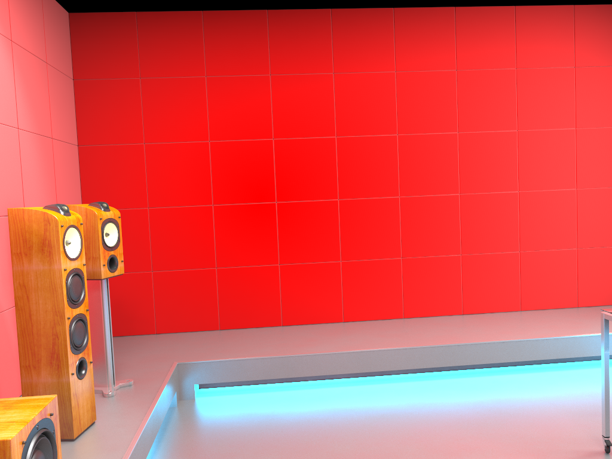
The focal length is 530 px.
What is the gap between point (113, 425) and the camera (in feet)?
8.20

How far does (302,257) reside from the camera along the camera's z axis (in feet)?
14.0

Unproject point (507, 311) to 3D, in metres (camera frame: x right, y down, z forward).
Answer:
(1.68, 0.68, 4.42)

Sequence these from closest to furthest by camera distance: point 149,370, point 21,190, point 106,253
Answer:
1. point 106,253
2. point 21,190
3. point 149,370

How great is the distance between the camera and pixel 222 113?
163 inches

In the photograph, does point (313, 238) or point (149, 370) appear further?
point (313, 238)

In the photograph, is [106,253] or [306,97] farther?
[306,97]

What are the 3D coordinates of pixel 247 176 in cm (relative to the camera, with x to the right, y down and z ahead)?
(-46, -42, 418)

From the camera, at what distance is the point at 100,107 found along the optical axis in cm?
406

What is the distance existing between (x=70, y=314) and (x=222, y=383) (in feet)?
5.10

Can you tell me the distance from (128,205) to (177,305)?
866 millimetres

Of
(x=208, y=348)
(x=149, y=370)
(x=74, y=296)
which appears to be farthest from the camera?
(x=208, y=348)

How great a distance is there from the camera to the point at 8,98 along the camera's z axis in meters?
2.97

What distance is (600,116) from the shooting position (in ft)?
14.4

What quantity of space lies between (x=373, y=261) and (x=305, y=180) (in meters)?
0.86

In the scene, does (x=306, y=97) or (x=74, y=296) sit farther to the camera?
(x=306, y=97)

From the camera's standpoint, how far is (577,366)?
3757mm

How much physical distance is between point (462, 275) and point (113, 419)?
9.57ft

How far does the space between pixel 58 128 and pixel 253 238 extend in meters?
1.61

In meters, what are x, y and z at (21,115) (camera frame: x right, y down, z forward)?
(-1.67, -0.67, 3.12)

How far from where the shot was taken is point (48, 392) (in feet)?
7.67

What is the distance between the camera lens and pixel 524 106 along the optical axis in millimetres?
4336

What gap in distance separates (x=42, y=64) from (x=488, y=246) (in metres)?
3.57
